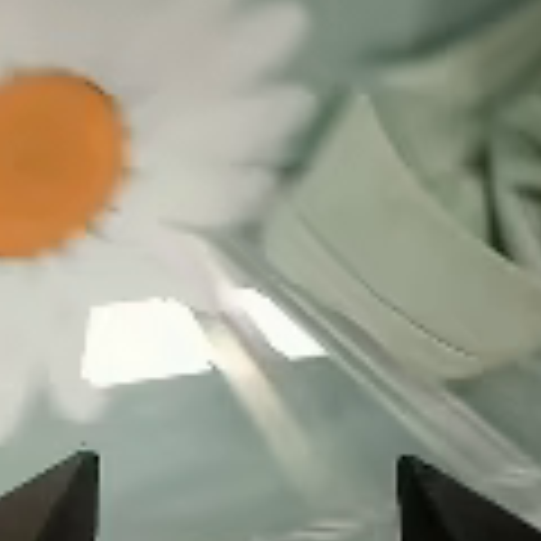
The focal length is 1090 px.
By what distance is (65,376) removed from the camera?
0.726 ft

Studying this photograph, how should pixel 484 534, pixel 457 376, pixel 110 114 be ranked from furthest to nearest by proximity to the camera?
1. pixel 457 376
2. pixel 110 114
3. pixel 484 534

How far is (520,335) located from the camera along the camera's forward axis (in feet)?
0.961

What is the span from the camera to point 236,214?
0.228m

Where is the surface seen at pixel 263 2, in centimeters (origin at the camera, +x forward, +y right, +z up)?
(21.2, -0.1, 5.2)

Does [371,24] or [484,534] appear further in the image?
[371,24]

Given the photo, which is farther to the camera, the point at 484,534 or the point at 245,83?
the point at 245,83

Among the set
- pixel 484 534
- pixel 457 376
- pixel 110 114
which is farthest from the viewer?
pixel 457 376

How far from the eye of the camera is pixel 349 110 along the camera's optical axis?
0.233 m

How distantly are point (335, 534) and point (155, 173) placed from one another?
12.7cm

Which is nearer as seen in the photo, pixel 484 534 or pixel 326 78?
pixel 484 534

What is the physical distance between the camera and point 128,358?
0.229 m

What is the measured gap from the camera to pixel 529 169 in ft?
0.883

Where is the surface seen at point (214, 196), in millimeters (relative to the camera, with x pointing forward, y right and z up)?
(223, -12, 15)

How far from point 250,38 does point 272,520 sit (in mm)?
126

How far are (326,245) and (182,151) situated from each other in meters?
0.046

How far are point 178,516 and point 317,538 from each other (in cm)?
4.9

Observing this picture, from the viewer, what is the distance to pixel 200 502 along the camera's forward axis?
260 mm

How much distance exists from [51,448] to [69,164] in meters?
0.063

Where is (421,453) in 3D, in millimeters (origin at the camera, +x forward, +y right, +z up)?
(296, 42, -50)

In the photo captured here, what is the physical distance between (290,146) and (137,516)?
0.093m

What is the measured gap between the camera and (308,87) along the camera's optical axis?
225mm

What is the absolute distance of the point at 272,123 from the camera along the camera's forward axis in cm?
22.4
